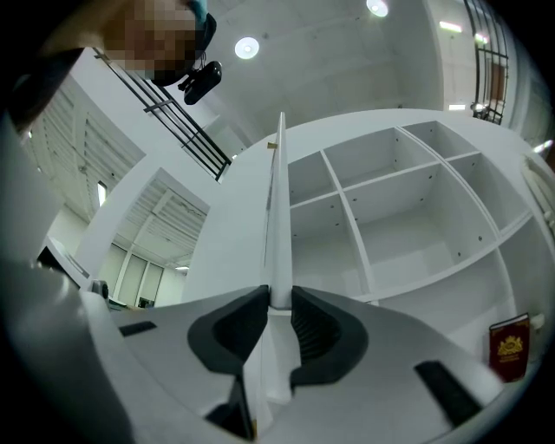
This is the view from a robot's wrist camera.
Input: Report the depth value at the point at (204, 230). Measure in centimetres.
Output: 135.5 centimetres
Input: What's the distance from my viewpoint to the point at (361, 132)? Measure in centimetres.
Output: 92.9 centimetres
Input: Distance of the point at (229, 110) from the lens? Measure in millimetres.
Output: 2798 millimetres
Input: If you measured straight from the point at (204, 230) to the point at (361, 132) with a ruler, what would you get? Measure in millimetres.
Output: 1869 millimetres
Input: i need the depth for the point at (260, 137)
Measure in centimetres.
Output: 403.2 centimetres
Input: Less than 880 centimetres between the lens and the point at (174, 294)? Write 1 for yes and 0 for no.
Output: 1
